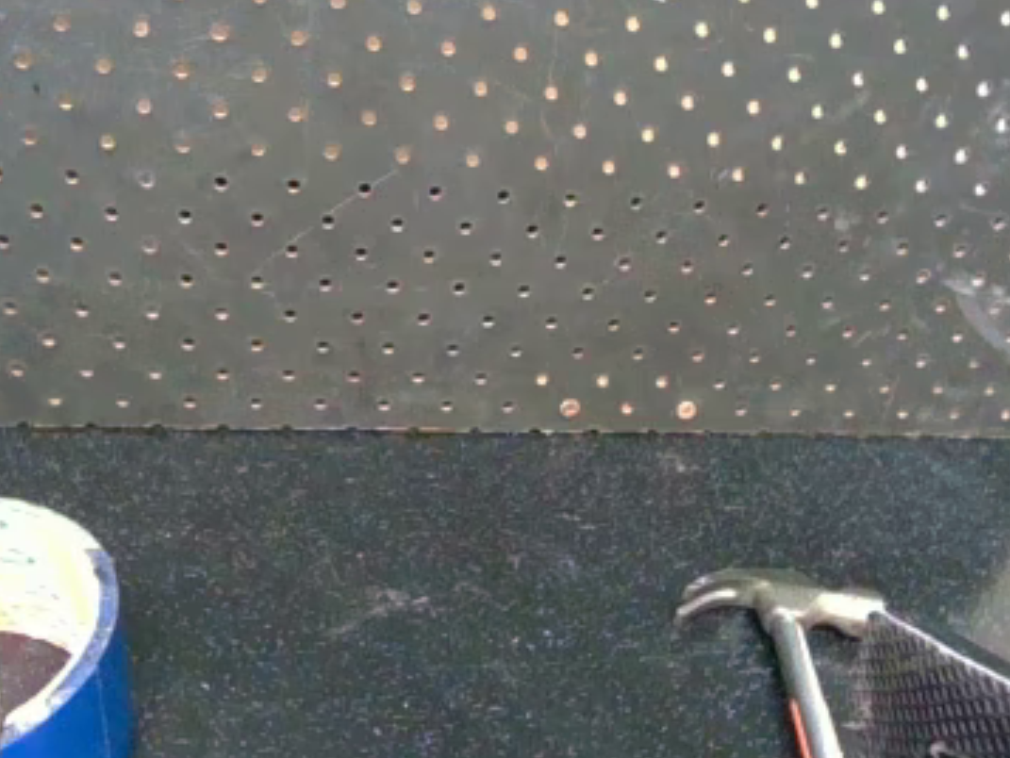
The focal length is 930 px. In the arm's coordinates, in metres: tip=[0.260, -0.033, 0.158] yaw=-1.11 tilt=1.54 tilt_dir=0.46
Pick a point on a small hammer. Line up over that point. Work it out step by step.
Small hammer: pixel (793, 649)
Going straight down, the gripper lands: below the image
Offset right in the image ≈ 0.124 m
Offset up in the image ≈ 0.134 m
Image right, in the arm's axes = (cos(yaw), sin(yaw)) = (cos(-1.11), sin(-1.11)) = (0.445, -0.896)
Image up, in the arm's axes = (-sin(yaw), cos(yaw)) = (0.896, 0.445)
Move = offset right * image right + offset up * image up = 0.124 * (0.445, -0.896) + 0.134 * (0.896, 0.445) = (0.175, -0.051) m
Target = tip + move = (0.260, -0.033) + (0.175, -0.051) = (0.435, -0.084) m
Distance to move = sqrt(0.175^2 + (-0.051)^2) = 0.182 m
Lined up before moving (within 0.02 m)? 0.182 >= 0.02, so no
